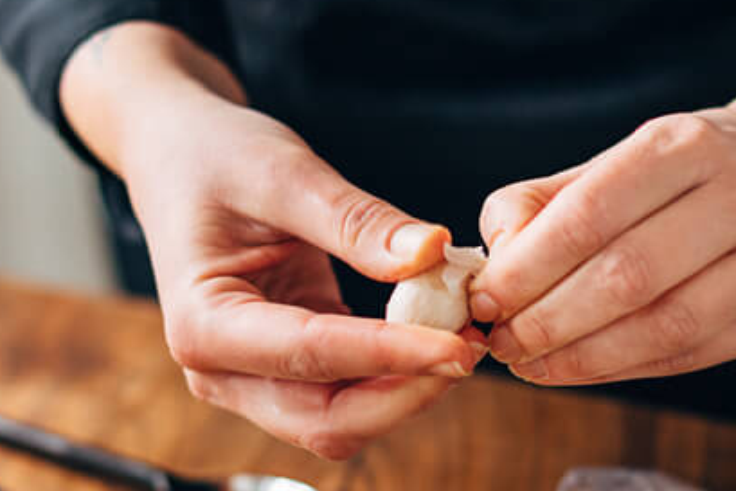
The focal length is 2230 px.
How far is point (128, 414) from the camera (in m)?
0.826
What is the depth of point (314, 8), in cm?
86.6
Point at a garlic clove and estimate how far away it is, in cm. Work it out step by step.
Position in the image: (438, 292)
Edges: (391, 321), (486, 258)
Apparent size = √((486 - 391)² + (321 - 258)²) = 114 px
Physical size ≈ 3.4 cm
Depth = focal length × physical size / apparent size = 2230 × 3.4 / 114 = 66.5 cm
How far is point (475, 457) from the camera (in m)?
0.804
